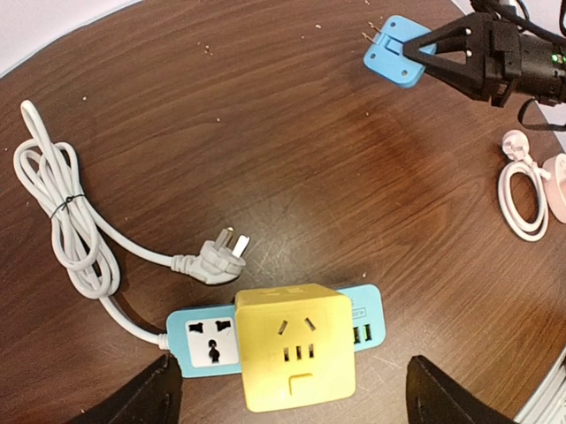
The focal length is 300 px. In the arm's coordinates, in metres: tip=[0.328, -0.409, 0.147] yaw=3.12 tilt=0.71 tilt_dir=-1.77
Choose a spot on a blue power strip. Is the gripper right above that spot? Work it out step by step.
Blue power strip: pixel (193, 327)
Spot straight below the gripper: (279, 352)
Error right in the picture ~ -0.053 m
Error up in the picture ~ 0.005 m
Picture right, in the arm's axes = (cos(yaw), sin(yaw)) = (cos(3.12), sin(3.12)) = (-1.000, 0.022)
Picture up, in the arm's axes = (-sin(yaw), cos(yaw)) = (-0.022, -1.000)
Move = error right * picture right + error up * picture up = -0.053 * (-1.000, 0.022) + 0.005 * (-0.022, -1.000) = (0.053, -0.006) m
Target = tip + move = (0.328, -0.409) + (0.053, -0.006) = (0.381, -0.415) m
Distance to move = sqrt(0.053**2 + (-0.006)**2) = 0.053 m
Lined up (within 0.02 m)? 0.053 >= 0.02, so no
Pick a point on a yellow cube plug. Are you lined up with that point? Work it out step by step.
Yellow cube plug: pixel (295, 333)
Spot straight below the gripper: (279, 352)
Error right in the picture ~ 0.008 m
Error up in the picture ~ 0.009 m
Picture right, in the arm's axes = (cos(yaw), sin(yaw)) = (cos(3.12), sin(3.12)) = (-1.000, 0.022)
Picture up, in the arm's axes = (-sin(yaw), cos(yaw)) = (-0.022, -1.000)
Move = error right * picture right + error up * picture up = 0.008 * (-1.000, 0.022) + 0.009 * (-0.022, -1.000) = (-0.008, -0.009) m
Target = tip + move = (0.328, -0.409) + (-0.008, -0.009) = (0.320, -0.418) m
Distance to move = sqrt((-0.008)**2 + (-0.009)**2) = 0.012 m
Lined up (within 0.02 m)? 0.012 < 0.02, so yes
